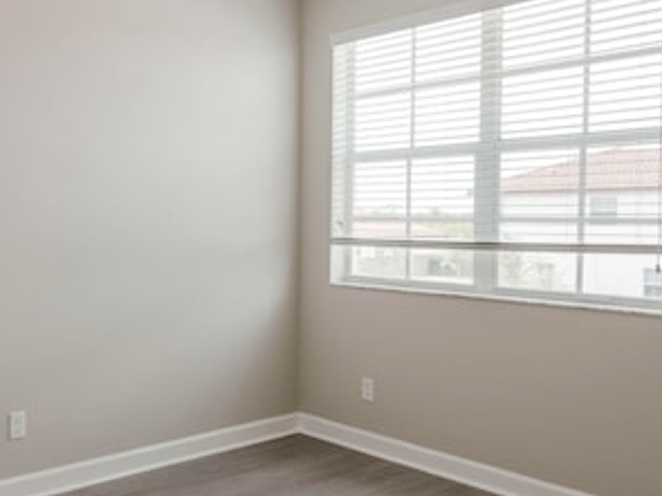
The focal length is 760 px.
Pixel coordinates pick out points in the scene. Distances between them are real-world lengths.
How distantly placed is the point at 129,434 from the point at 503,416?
1.87m

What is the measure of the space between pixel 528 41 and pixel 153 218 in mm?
2022

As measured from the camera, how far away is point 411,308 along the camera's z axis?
4.20m

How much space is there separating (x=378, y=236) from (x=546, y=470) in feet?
4.85

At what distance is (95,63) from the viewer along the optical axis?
3.59 meters

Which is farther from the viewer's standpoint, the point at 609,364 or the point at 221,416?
the point at 221,416

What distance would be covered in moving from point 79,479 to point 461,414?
195cm

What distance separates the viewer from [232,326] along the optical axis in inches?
171

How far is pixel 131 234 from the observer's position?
3.79 m

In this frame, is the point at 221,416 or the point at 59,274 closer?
the point at 59,274

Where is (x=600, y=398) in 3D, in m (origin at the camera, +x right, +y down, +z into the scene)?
(1.15, 0.66, 3.55)

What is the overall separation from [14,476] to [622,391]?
2.73 meters

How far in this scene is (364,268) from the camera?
450 cm

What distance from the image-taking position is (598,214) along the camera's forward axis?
3558mm

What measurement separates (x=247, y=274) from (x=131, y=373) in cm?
96

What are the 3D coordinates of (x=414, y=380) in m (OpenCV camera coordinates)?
(0.42, 0.71, 4.19)

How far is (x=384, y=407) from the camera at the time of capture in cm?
432

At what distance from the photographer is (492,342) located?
12.7 ft

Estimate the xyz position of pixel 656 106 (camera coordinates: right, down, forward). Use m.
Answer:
(1.31, -0.58, 3.39)

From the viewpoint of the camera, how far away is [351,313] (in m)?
4.49
